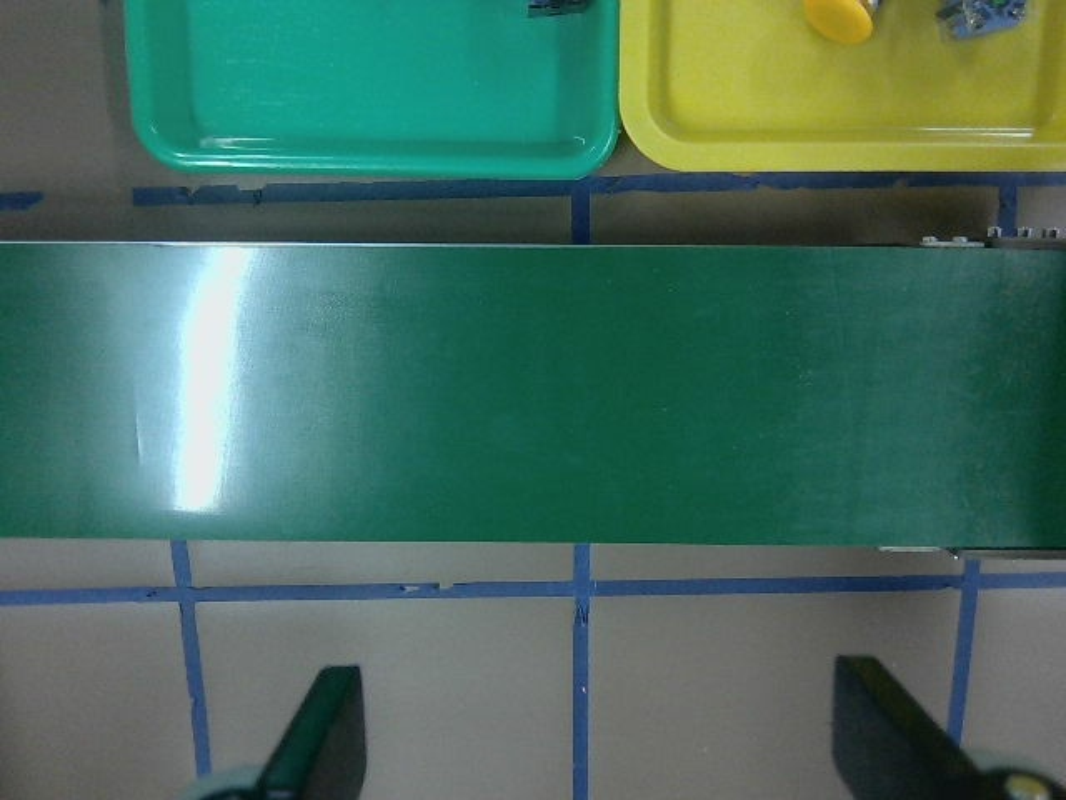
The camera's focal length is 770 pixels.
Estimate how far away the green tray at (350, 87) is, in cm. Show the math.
True span ≈ 24.9 cm
Edge pixels: (132, 89), (615, 89)
Span in pixels = 615 − 132 = 483 px
Distance = focal length × true span ÷ span in pixels = 770 × 24.9 ÷ 483 = 39.7 cm
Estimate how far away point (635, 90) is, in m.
0.388
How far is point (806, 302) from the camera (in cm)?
36.8
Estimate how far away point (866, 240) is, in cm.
43.2
